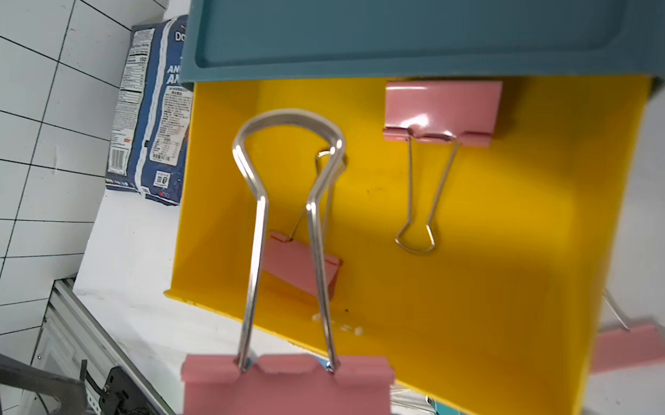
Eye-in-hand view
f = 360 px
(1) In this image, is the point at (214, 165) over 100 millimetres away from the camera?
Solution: yes
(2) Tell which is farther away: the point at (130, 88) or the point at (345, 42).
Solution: the point at (130, 88)
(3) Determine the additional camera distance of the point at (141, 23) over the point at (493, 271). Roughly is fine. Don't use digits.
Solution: three hundred fifty-one millimetres
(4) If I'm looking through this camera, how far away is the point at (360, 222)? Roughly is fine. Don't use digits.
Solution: two hundred nine millimetres
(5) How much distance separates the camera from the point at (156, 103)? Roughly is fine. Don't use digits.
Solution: four hundred seventy-four millimetres
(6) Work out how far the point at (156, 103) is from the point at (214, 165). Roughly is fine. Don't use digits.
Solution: three hundred thirty-seven millimetres
